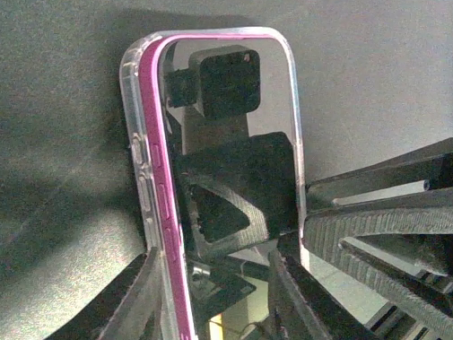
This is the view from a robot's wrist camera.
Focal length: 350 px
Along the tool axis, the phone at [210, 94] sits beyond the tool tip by 1.7 inches.
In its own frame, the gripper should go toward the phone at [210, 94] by 0.1 inches to the left and 1.5 inches up.
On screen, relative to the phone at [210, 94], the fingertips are lower.
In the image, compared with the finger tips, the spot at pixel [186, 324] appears lower.
